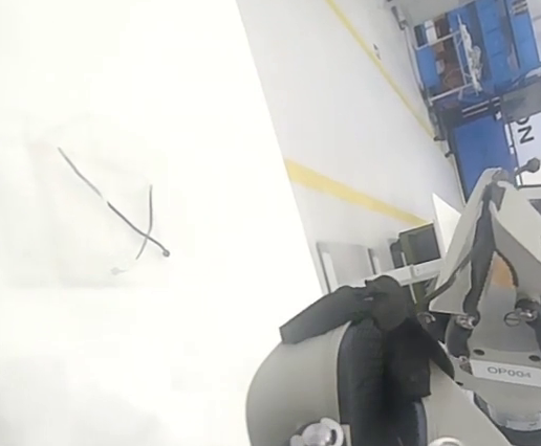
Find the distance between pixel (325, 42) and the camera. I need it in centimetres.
330.1 centimetres
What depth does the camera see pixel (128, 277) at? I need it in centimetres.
38.0 centimetres
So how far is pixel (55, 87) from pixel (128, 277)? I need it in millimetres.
132 millimetres
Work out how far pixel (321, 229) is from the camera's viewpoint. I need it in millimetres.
2420 millimetres
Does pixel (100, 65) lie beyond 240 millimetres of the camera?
Yes
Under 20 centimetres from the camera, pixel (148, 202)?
No
